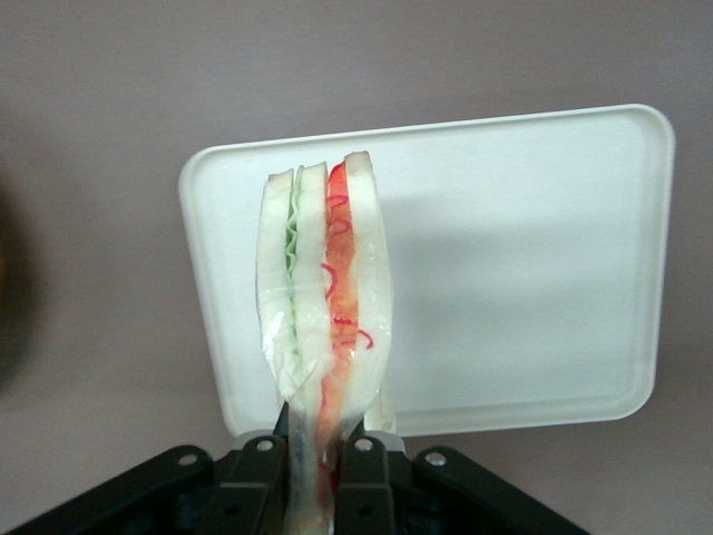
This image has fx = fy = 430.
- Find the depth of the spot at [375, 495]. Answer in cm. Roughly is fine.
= 9
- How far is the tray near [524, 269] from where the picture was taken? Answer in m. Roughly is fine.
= 0.36
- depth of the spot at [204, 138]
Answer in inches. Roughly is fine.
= 13
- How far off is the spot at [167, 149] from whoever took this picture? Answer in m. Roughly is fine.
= 0.34
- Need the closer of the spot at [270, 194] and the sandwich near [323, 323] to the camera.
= sandwich near [323, 323]
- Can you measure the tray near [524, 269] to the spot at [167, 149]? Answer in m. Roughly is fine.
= 0.30
